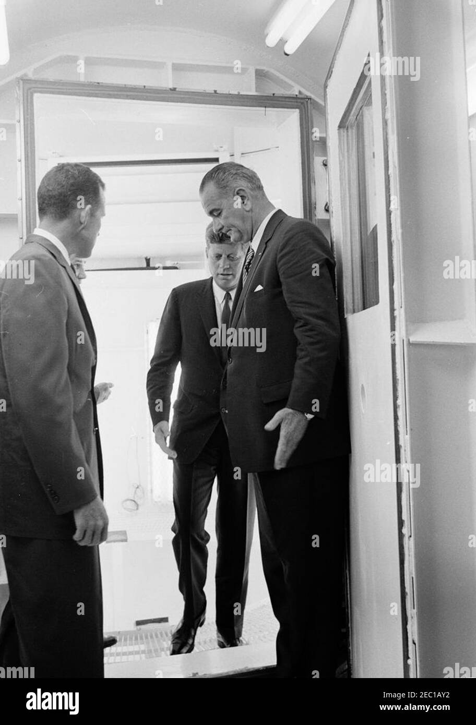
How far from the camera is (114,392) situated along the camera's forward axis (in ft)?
10.1

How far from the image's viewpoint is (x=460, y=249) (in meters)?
1.09

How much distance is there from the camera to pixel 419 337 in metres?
1.09

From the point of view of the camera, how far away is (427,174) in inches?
43.8

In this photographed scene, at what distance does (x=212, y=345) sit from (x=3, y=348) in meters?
0.99

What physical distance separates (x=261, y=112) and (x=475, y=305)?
148 cm

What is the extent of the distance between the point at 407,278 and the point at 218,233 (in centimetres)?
122

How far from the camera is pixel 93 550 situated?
1.47 m

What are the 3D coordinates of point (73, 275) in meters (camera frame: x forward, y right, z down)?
(1.54, -0.42, -0.22)

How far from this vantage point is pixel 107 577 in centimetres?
293

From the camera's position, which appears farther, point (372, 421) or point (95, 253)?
point (95, 253)

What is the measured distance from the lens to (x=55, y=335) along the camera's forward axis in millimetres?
1354

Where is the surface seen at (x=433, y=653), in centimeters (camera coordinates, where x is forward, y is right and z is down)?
(108, 35, 52)

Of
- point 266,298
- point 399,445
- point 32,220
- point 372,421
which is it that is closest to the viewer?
point 399,445

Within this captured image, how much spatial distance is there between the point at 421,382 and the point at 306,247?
0.56 meters

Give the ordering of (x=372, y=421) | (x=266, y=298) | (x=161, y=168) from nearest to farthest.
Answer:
(x=372, y=421), (x=266, y=298), (x=161, y=168)

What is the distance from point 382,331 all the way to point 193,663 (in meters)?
1.29

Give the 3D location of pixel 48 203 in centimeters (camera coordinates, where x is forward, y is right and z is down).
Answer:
(158, -49, -42)

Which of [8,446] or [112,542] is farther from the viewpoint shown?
[112,542]

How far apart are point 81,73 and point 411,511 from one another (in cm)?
194

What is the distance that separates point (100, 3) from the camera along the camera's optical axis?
81.8 inches

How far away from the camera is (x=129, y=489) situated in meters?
3.09

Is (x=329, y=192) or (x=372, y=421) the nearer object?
(x=372, y=421)
